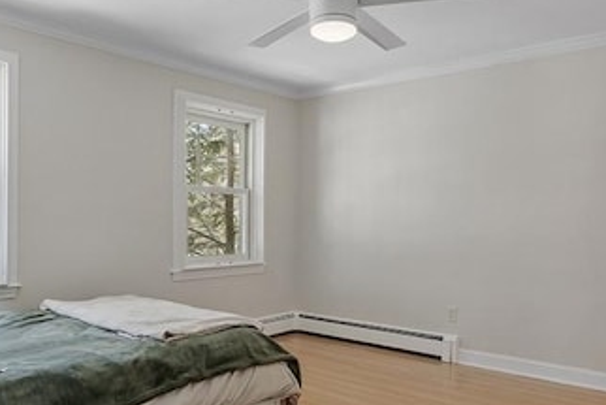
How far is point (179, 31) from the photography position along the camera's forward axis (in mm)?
3818

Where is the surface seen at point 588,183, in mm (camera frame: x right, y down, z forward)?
(2023, -127, 3836)

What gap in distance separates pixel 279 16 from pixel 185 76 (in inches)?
53.0

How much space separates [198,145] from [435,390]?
2820mm

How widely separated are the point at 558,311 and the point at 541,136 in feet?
4.27

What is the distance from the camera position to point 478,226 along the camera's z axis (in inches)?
172

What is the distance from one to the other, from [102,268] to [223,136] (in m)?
1.72

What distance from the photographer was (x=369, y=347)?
4905 millimetres

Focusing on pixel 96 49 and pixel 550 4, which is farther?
pixel 96 49

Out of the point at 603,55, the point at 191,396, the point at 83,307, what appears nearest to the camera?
the point at 191,396

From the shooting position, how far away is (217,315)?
115 inches

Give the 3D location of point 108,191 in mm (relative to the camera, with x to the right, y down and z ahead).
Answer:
(-1431, -75, 4004)

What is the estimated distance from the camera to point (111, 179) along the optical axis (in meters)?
4.03

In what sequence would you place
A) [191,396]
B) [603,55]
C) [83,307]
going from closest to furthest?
[191,396], [83,307], [603,55]

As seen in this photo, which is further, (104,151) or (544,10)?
(104,151)

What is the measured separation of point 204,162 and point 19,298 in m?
1.93

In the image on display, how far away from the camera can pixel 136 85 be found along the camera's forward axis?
422cm

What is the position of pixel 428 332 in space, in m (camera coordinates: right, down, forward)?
(1.07, 1.12, 4.58)

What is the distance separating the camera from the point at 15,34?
11.7 feet

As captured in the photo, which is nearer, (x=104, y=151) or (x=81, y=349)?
(x=81, y=349)

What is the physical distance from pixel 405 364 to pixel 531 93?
2.33 metres

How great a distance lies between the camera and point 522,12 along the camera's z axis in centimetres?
342

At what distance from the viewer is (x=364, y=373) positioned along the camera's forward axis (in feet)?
13.3
